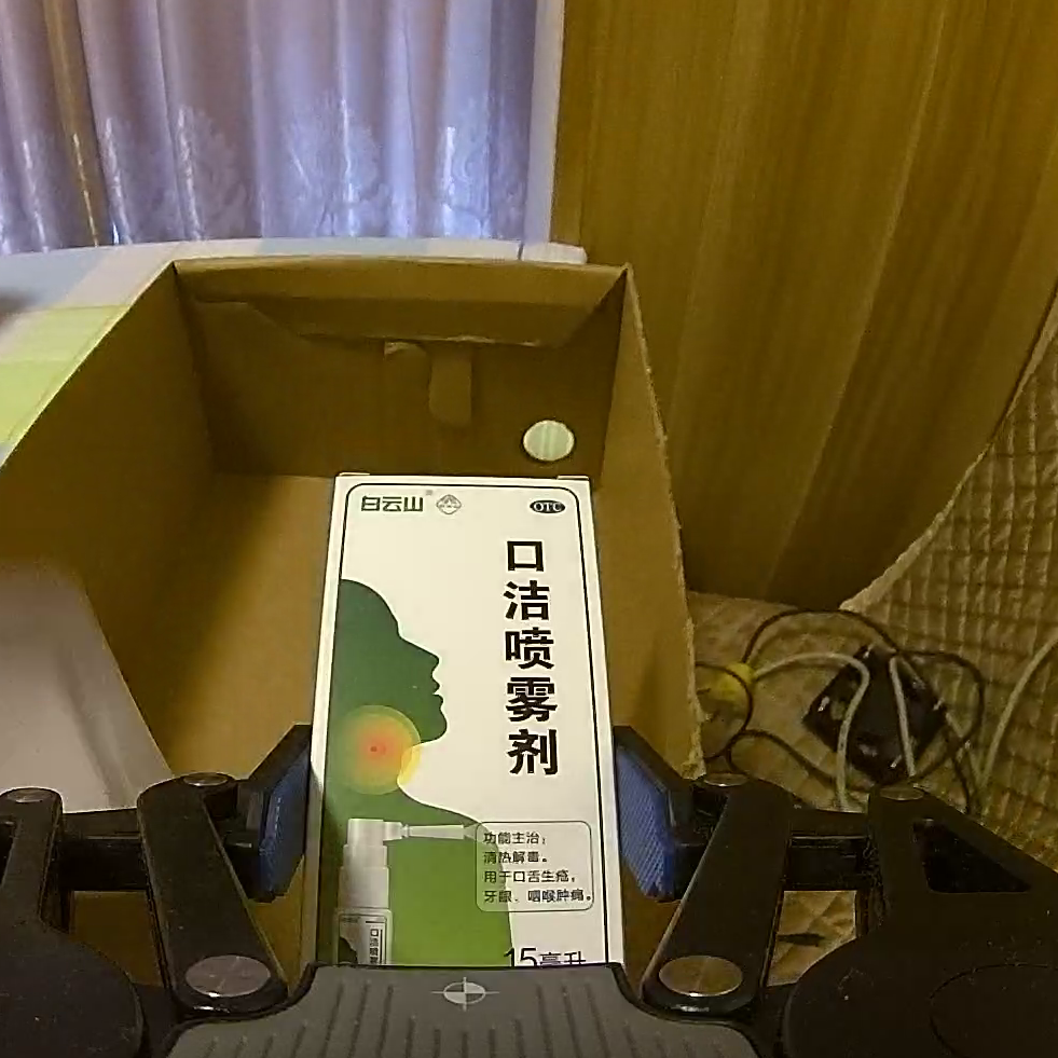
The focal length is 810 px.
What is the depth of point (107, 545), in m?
0.302
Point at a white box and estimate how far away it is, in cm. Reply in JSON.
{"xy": [462, 823], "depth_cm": 12.3}
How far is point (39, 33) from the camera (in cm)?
110.7
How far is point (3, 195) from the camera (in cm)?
133.7
